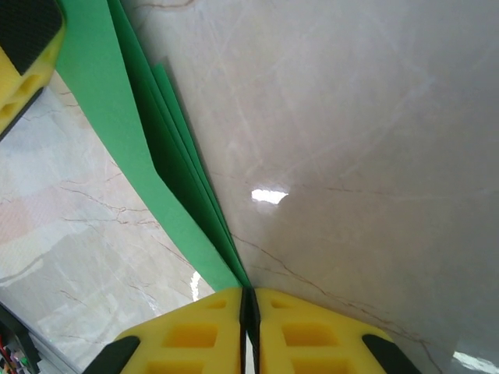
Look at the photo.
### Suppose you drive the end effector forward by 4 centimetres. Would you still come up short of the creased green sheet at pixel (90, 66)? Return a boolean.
false

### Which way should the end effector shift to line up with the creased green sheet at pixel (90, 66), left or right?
left

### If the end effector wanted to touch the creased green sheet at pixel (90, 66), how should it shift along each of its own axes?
left by 4.8 centimetres / up by 6.5 centimetres / forward by 2.9 centimetres

